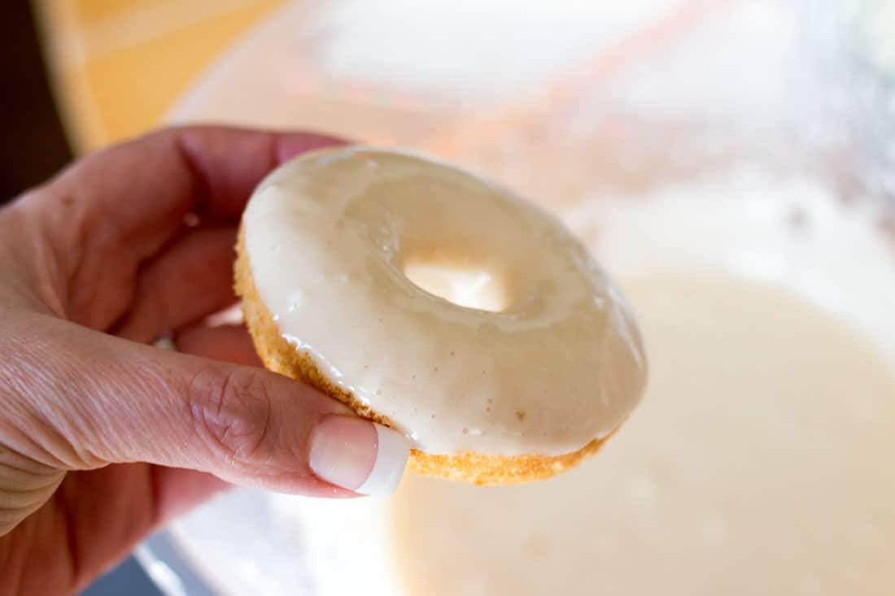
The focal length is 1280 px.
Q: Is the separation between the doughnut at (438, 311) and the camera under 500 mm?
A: Yes.
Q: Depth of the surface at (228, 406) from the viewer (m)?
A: Around 0.201 m.
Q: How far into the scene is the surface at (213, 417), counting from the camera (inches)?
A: Around 7.9 in.
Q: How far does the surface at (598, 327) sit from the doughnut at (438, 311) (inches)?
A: Around 1.3 in.
